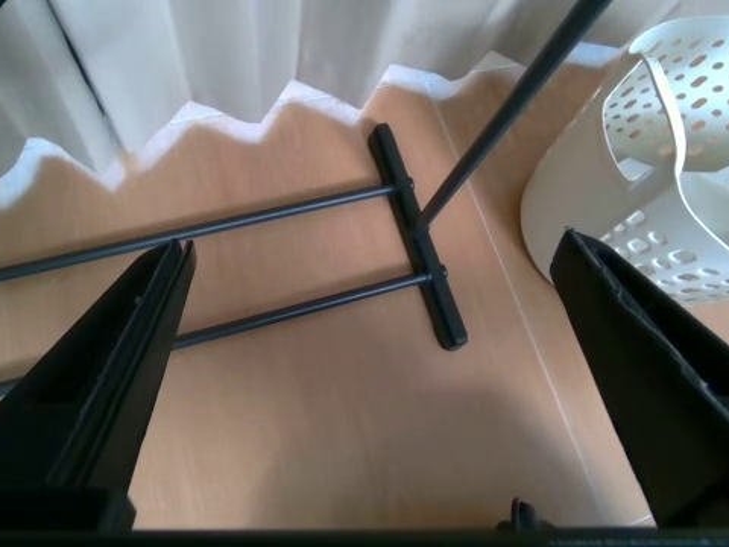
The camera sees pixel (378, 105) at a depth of 94 centimetres.
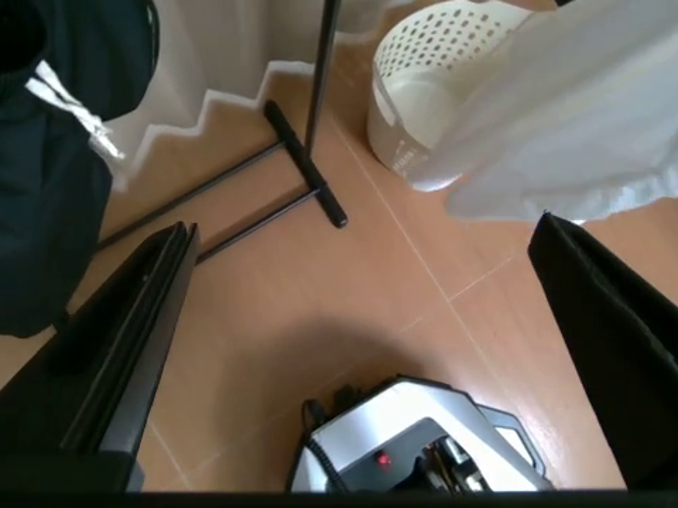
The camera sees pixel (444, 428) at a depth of 102 centimetres.
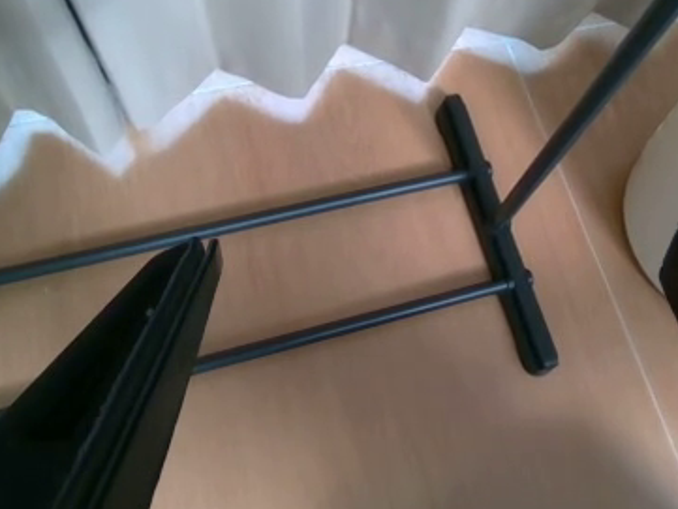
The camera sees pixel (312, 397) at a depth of 75 centimetres.
